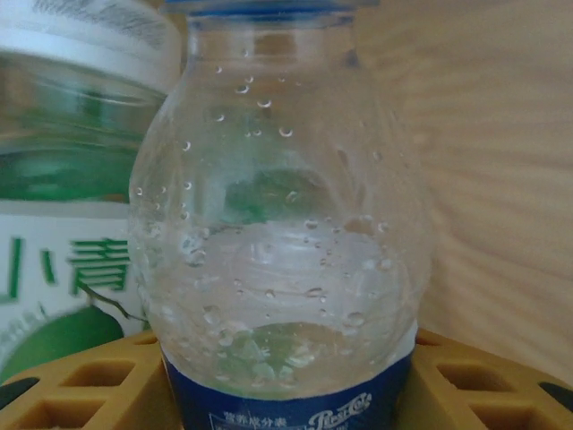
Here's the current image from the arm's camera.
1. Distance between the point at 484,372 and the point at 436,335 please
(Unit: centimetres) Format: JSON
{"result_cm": 1.4}
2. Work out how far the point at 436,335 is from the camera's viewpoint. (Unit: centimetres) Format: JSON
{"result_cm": 8.3}
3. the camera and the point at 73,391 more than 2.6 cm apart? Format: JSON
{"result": true}
